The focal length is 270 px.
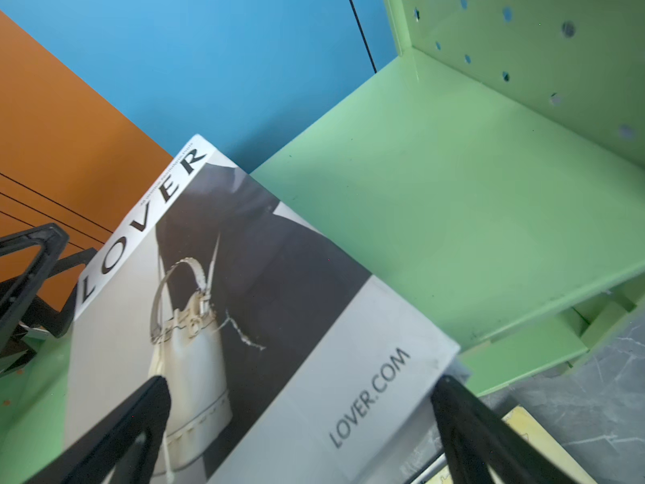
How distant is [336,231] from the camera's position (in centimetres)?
17.3

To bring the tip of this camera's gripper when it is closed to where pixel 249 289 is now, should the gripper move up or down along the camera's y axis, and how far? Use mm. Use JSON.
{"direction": "up", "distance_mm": 27}

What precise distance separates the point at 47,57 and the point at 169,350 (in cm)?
38.8

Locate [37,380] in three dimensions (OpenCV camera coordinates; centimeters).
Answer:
(-31.0, 14.1, 27.2)

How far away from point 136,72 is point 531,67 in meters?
0.408

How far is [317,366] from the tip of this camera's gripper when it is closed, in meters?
0.009

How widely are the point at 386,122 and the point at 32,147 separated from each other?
1.590 feet

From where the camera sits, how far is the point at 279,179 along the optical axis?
228mm

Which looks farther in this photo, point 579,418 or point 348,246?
point 579,418

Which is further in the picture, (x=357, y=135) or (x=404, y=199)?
(x=357, y=135)

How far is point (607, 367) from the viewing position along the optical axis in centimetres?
29.6

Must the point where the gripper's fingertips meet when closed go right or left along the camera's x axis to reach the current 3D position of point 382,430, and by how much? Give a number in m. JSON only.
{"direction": "right", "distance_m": 0.026}

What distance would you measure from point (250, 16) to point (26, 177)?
403mm

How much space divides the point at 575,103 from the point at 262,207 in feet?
0.494

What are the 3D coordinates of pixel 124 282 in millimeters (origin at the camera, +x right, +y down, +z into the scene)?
(-146, 27, 188)

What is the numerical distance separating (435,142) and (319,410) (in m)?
0.151

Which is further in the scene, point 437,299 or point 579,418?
point 579,418

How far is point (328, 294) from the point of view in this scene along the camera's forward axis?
0.111 meters

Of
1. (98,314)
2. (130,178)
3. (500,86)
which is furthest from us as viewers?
(130,178)

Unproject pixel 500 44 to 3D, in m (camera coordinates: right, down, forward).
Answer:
(0.089, -0.093, 0.143)

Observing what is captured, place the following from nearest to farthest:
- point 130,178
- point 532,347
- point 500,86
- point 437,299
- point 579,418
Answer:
point 437,299
point 500,86
point 532,347
point 579,418
point 130,178

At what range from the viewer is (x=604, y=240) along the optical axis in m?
0.110

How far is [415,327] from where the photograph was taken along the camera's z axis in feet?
0.311

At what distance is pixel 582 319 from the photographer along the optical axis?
0.717 feet

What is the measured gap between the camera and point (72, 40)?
287 millimetres

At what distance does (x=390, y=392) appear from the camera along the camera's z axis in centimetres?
8.9

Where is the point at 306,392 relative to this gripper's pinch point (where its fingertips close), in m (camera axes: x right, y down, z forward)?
(0.002, 0.001, 0.002)
